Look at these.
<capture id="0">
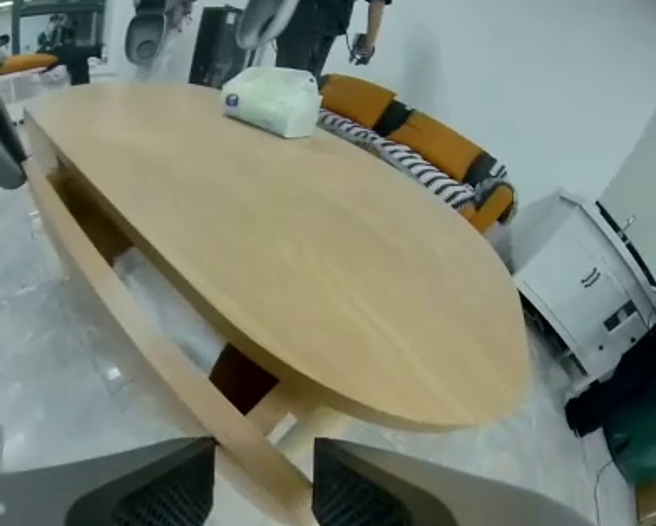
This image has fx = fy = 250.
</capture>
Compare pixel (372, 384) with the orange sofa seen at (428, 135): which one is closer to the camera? pixel (372, 384)
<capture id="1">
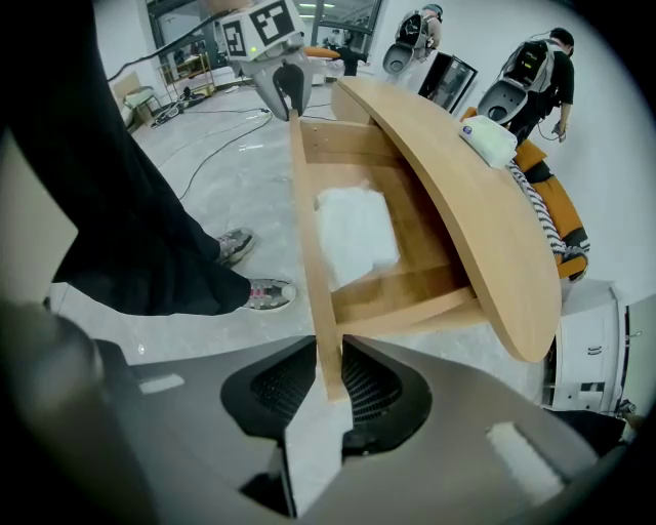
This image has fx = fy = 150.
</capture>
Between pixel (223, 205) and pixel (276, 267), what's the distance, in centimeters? 40.9
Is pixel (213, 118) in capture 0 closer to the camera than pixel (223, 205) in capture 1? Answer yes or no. yes
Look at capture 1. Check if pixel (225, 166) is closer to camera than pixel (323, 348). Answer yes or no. no
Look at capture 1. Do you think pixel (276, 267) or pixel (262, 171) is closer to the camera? pixel (276, 267)
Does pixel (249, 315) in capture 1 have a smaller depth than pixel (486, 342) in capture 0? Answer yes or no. no
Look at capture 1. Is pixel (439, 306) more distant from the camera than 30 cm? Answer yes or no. no
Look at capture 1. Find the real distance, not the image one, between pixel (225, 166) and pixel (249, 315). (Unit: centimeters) 82.4
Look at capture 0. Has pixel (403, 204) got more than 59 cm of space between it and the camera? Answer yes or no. no
